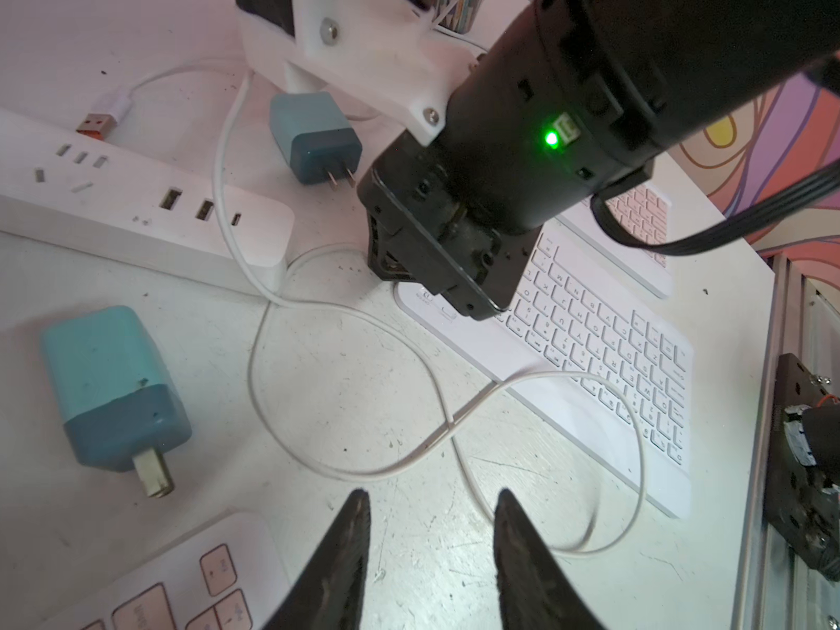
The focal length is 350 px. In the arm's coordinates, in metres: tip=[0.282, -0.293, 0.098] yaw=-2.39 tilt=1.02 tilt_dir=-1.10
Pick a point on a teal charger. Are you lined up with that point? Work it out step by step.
Teal charger: at (120, 405)
Spot straight below the gripper: (354, 510)
Offset right in the picture ≈ -0.089 m
Offset up in the picture ≈ 0.028 m
Picture right, in the arm's axes = (cos(yaw), sin(yaw)) = (cos(-2.39), sin(-2.39)) = (-0.731, -0.683)
Picture up, in the arm's axes = (-sin(yaw), cos(yaw)) = (0.683, -0.731)
Move = offset right × picture right + offset up × picture up = -0.089 × (-0.731, -0.683) + 0.028 × (0.683, -0.731) = (0.084, 0.040) m
New position = tip + move = (0.282, -0.293) + (0.084, 0.040) = (0.366, -0.253) m
Length of the move = √(0.084² + 0.040²) = 0.093 m
Lined up (within 0.02 m)? 0.093 ≥ 0.02, so no
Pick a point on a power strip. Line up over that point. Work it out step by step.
Power strip: at (15, 176)
Spot straight below the gripper: (354, 510)
Offset right in the picture ≈ -0.152 m
Offset up in the picture ≈ 0.109 m
Picture right, in the arm's axes = (cos(yaw), sin(yaw)) = (cos(-2.39), sin(-2.39)) = (-0.731, -0.683)
Picture up, in the arm's axes = (-sin(yaw), cos(yaw)) = (0.683, -0.731)
Move = offset right × picture right + offset up × picture up = -0.152 × (-0.731, -0.683) + 0.109 × (0.683, -0.731) = (0.186, 0.024) m
New position = tip + move = (0.282, -0.293) + (0.186, 0.024) = (0.468, -0.269) m
Length of the move = √(0.186² + 0.024²) = 0.188 m
Already lined up (within 0.02 m)? 0.188 ≥ 0.02, so no
